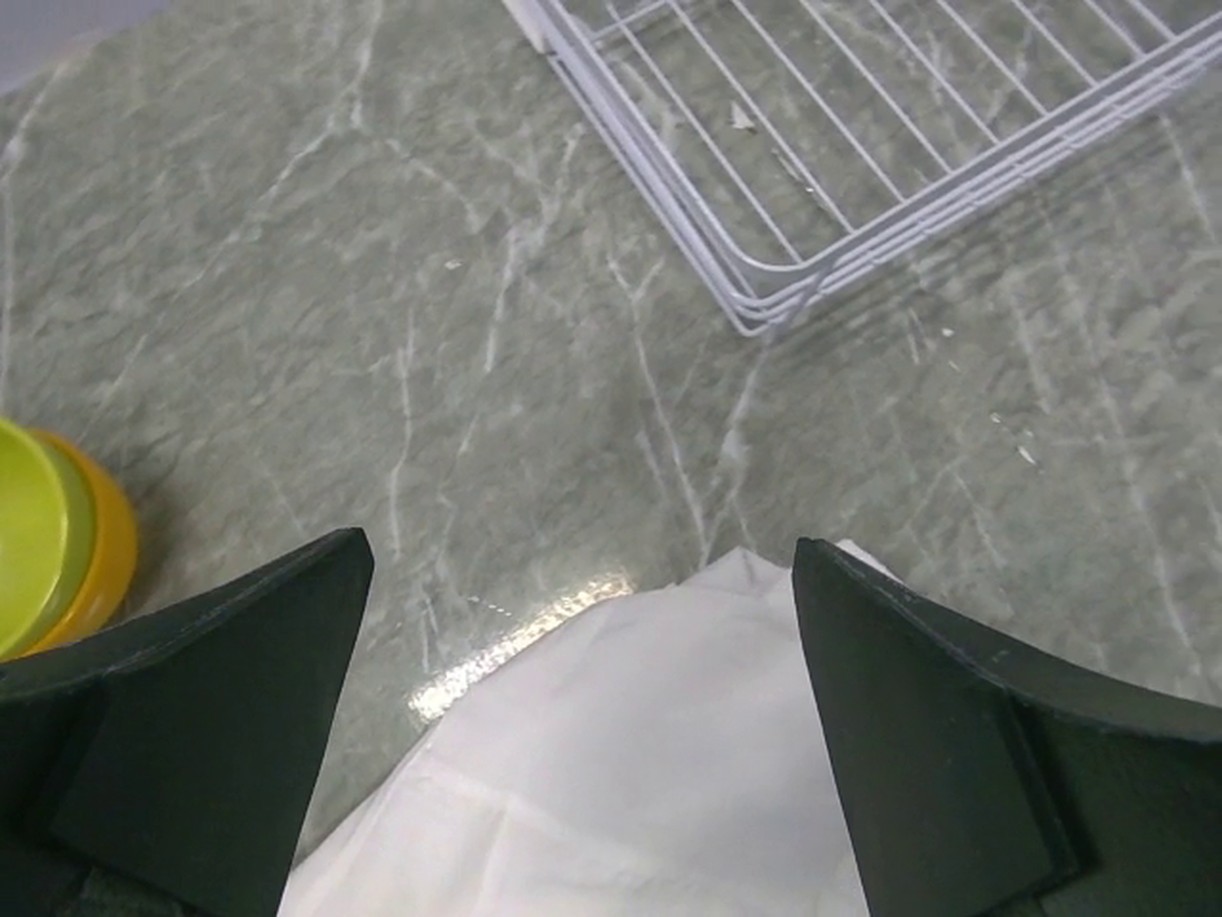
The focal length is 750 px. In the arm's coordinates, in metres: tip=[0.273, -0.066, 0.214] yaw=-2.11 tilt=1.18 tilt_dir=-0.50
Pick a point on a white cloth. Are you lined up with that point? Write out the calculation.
White cloth: pixel (638, 772)
Going straight down, the gripper lands at: (637, 625)
Offset right in the image ~ 0.000 m
Offset up in the image ~ -0.056 m
Image right, in the arm's axes = (cos(yaw), sin(yaw)) = (cos(-2.11), sin(-2.11)) = (-0.513, -0.858)
Image up, in the arm's axes = (-sin(yaw), cos(yaw)) = (0.858, -0.513)
Move = offset right * image right + offset up * image up = 0.000 * (-0.513, -0.858) + (-0.056) * (0.858, -0.513) = (-0.048, 0.029) m
Target = tip + move = (0.273, -0.066) + (-0.048, 0.029) = (0.225, -0.037) m
Length of the move = sqrt((-0.048)**2 + 0.029**2) = 0.056 m
Lined up (within 0.02 m)? 0.056 >= 0.02, so no
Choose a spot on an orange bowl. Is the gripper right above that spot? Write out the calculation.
Orange bowl: pixel (111, 568)
Going straight down, the gripper lands at: (637, 625)
Offset right in the image ~ -0.233 m
Offset up in the image ~ 0.023 m
Image right, in the arm's axes = (cos(yaw), sin(yaw)) = (cos(-2.11), sin(-2.11)) = (-0.513, -0.858)
Image up, in the arm's axes = (-sin(yaw), cos(yaw)) = (0.858, -0.513)
Move = offset right * image right + offset up * image up = -0.233 * (-0.513, -0.858) + 0.023 * (0.858, -0.513) = (0.139, 0.188) m
Target = tip + move = (0.273, -0.066) + (0.139, 0.188) = (0.412, 0.122) m
Length of the move = sqrt(0.139**2 + 0.188**2) = 0.234 m
Lined up (within 0.02 m)? 0.234 >= 0.02, so no
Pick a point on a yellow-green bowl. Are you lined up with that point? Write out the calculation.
Yellow-green bowl: pixel (62, 545)
Going straight down, the gripper lands at: (637, 625)
Offset right in the image ~ -0.230 m
Offset up in the image ~ 0.027 m
Image right, in the arm's axes = (cos(yaw), sin(yaw)) = (cos(-2.11), sin(-2.11)) = (-0.513, -0.858)
Image up, in the arm's axes = (-sin(yaw), cos(yaw)) = (0.858, -0.513)
Move = offset right * image right + offset up * image up = -0.230 * (-0.513, -0.858) + 0.027 * (0.858, -0.513) = (0.141, 0.183) m
Target = tip + move = (0.273, -0.066) + (0.141, 0.183) = (0.414, 0.117) m
Length of the move = sqrt(0.141**2 + 0.183**2) = 0.231 m
Lined up (within 0.02 m)? 0.231 >= 0.02, so no
